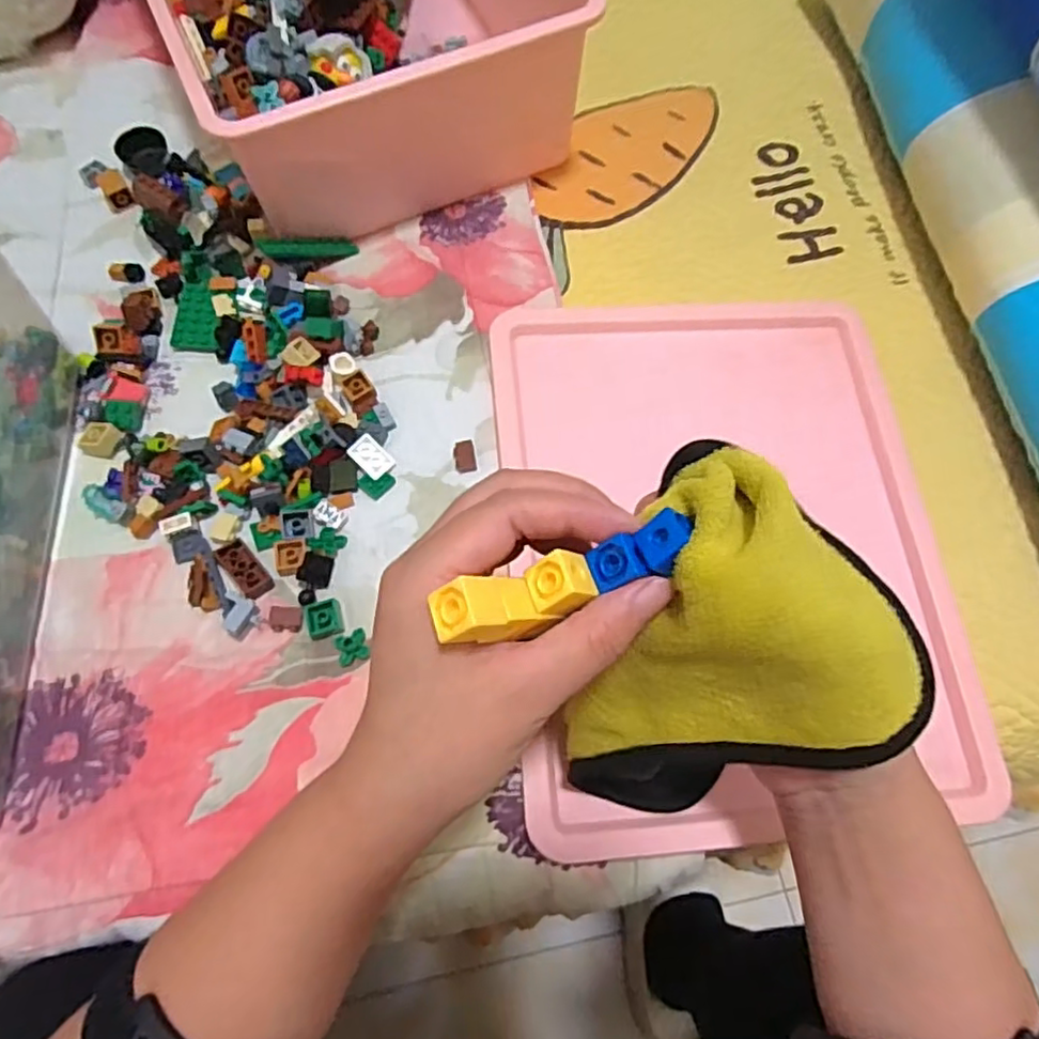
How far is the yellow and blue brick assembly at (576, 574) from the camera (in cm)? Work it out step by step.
Endpoints: (431, 621), (692, 535)
Physical size: about 8.7 cm
Size in pixels = sqrt((692 - 431)^2 + (621 - 535)^2) = 275 px
Focal length: about 690 px
Distance = focal length * physical size / size in pixels = 690 * 8.7 / 275 = 21.8 cm
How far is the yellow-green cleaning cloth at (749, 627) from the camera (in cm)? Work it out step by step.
Endpoints: (564, 714), (932, 714)
Physical size: about 13.7 cm
Size in pixels = 932 - 564 = 368 px
Distance = focal length * physical size / size in pixels = 690 * 13.7 / 368 = 25.7 cm
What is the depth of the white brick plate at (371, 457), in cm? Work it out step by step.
Endpoints: (357, 439), (391, 473)
Physical size: about 2.8 cm
Size in pixels = sqrt((391 - 357)^2 + (473 - 439)^2) = 48 px
Distance = focal length * physical size / size in pixels = 690 * 2.8 / 48 = 40.2 cm
